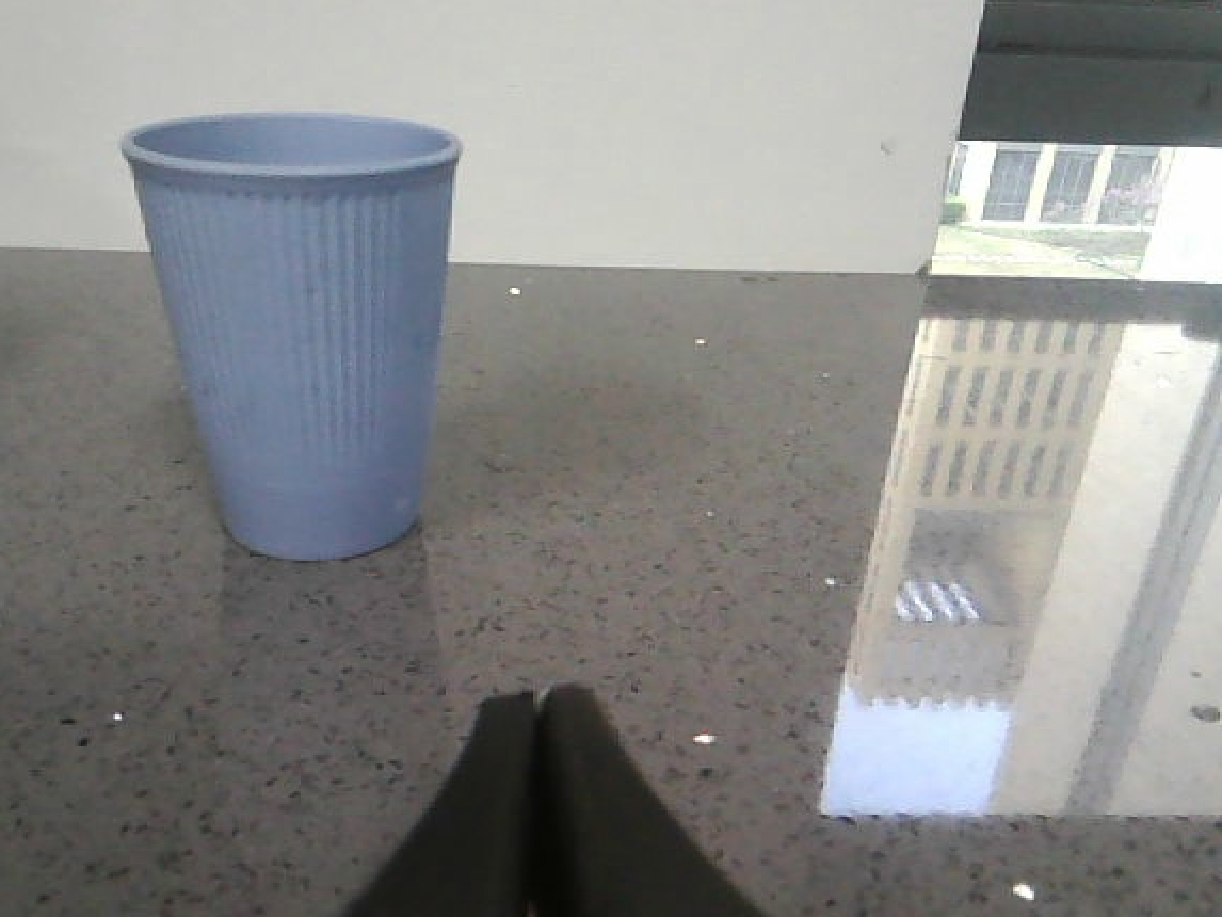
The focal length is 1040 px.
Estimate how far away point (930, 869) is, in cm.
20.0
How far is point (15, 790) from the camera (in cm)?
20.9
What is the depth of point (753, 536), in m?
0.312
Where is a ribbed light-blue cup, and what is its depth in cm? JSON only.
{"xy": [295, 224], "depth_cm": 23.4}
